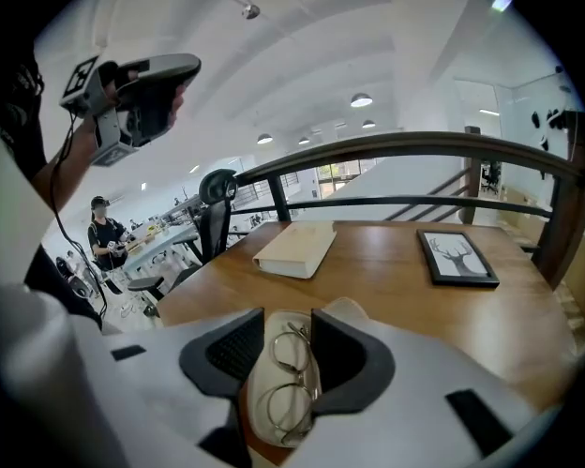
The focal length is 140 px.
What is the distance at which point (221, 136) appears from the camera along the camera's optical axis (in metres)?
4.303

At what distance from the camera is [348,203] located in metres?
0.564

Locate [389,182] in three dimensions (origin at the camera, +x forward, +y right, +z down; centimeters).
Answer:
(154.3, 122.4, -65.5)

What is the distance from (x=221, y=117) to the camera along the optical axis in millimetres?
3672

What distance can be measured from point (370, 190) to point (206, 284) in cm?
200.2

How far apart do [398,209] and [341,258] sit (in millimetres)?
1841

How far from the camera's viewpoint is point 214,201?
0.579 m

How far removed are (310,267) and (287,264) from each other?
0.050m

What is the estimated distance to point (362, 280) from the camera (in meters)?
0.248

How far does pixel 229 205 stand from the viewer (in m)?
0.680

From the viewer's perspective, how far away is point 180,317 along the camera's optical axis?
0.831 ft

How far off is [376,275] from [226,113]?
5.660m

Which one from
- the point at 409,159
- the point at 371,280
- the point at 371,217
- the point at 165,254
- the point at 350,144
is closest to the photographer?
the point at 371,280

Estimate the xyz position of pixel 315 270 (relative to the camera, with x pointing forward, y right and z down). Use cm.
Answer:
(30.1, 5.0, 8.0)

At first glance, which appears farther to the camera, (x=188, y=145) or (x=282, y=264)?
(x=188, y=145)

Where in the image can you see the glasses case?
(262, 406)

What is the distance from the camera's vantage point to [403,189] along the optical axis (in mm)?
1476

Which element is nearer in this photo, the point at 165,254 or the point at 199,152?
the point at 165,254
